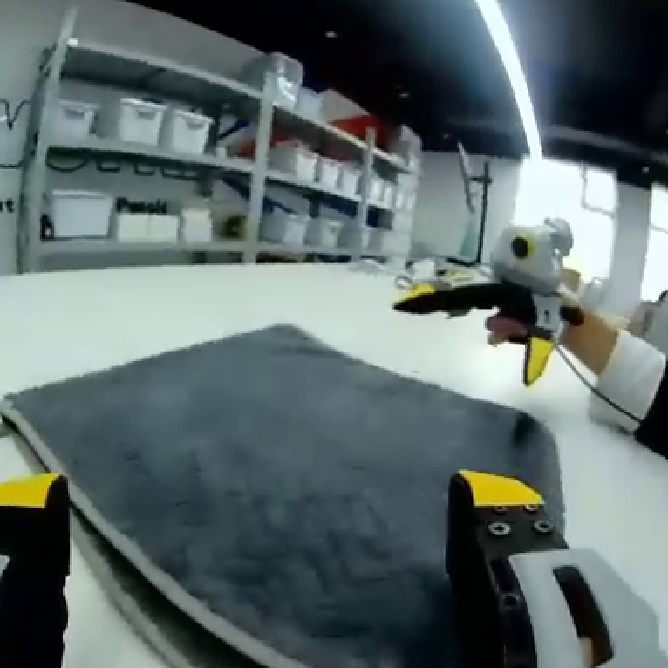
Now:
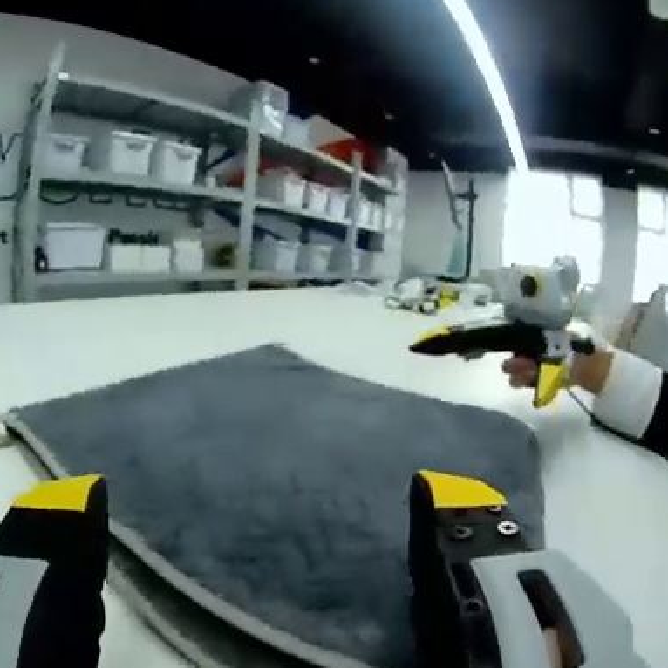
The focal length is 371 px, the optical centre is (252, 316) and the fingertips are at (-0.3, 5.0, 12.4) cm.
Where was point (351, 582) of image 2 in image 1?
[366, 604]
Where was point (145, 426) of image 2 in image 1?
[144, 415]
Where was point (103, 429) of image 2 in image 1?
[97, 419]
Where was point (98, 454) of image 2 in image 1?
[91, 446]
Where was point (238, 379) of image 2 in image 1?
[245, 362]
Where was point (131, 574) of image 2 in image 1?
[133, 592]
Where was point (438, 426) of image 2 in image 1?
[456, 421]
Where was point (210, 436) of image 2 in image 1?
[214, 428]
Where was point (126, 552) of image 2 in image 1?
[125, 564]
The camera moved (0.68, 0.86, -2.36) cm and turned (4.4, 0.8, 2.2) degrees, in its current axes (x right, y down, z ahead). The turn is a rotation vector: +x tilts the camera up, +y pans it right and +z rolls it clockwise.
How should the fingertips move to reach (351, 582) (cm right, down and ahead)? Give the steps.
Same point in image 1: (366, 604)
Lens distortion: too large to triangulate
Estimated depth ≈ 12.9 cm
Right of the camera ≈ 4.4 cm
Down from the camera ≈ 11.8 cm
Offset = (right, down, depth) - fingertips = (4.4, 11.8, 12.9) - (-0.3, 5.0, 12.4) = (4.7, 6.8, 0.5) cm
If I closed now, would that point be between the fingertips? no
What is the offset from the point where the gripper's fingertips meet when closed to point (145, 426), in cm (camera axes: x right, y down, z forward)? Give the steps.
Same point in image 1: (144, 415)
Lens distortion: small
Without the rotation = (144, 415) rotated by (-4.4, -0.8, -2.2) degrees = (140, 451)
Disparity in y = 451 - 426 = 25 px
Pixels from centre = 451 - 316 = 135 px
Depth = (focal length × move down - pixels from centre × move ahead) / disparity = (371 × 0.86 - 135 × (-2.36)) / 25 = (319.06 - (-318.6)) / 25 = 637.66 / 25 = 25.5 cm
Right of the camera ≈ -7.8 cm
Down from the camera ≈ 8.0 cm
Offset = (right, down, depth) - fingertips = (-7.8, 8.0, 25.5) - (-0.3, 5.0, 12.4) = (-7.5, 3.0, 13.1) cm
If I closed now, would that point be between the fingertips? no
